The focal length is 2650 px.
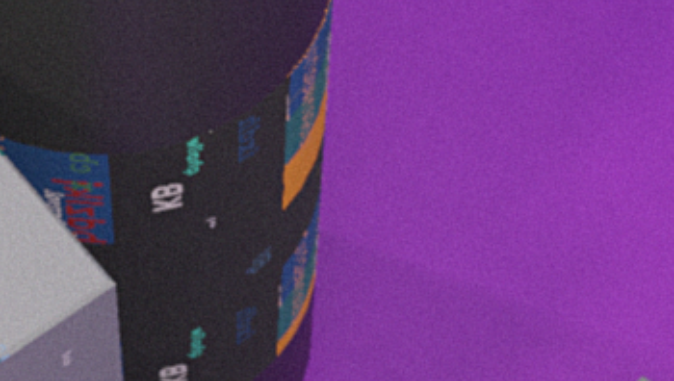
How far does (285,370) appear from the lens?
1.984ft

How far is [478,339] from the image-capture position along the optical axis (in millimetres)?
640

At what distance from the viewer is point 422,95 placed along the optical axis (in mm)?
674

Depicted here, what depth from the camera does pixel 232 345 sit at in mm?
565

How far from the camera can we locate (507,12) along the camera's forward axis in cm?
68.8

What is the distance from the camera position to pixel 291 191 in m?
0.533

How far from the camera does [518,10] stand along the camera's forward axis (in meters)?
0.689
